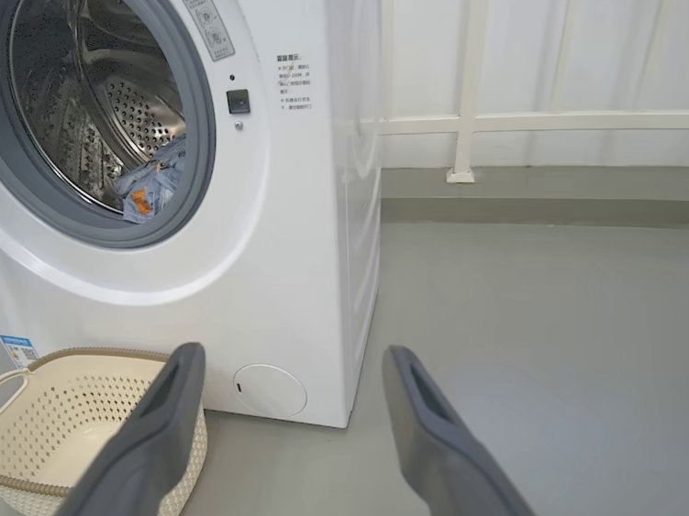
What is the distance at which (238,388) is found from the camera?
1.976ft

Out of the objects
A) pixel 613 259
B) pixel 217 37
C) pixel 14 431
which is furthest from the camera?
pixel 613 259

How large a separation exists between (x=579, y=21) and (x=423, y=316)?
774 mm

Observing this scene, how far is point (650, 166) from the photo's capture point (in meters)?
1.273

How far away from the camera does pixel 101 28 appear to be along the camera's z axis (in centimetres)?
66.9

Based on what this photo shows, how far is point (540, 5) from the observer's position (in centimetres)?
109.1

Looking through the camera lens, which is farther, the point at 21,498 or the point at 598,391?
the point at 598,391

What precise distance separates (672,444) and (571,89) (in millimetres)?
859

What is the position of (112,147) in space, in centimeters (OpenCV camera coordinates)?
(-39.7, -19.2, 73.1)

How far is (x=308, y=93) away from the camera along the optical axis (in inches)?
15.77

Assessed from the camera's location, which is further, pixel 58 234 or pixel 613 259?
pixel 613 259

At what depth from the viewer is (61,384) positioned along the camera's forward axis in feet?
1.967

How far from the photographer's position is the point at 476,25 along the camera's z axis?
1081 mm

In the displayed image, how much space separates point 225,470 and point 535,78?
1112 mm

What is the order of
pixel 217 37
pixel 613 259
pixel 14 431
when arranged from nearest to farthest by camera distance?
pixel 217 37
pixel 14 431
pixel 613 259

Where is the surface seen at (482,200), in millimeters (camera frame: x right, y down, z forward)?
(341, -144, 1207)

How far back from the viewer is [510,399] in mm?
683

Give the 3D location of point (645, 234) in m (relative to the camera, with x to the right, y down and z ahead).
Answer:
(0.701, -0.054, 1.157)

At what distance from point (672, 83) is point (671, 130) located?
0.133 metres

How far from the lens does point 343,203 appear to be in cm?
47.7

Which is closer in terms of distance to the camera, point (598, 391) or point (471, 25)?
point (598, 391)

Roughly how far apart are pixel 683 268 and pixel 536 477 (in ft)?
2.225

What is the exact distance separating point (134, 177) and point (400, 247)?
2.227 feet
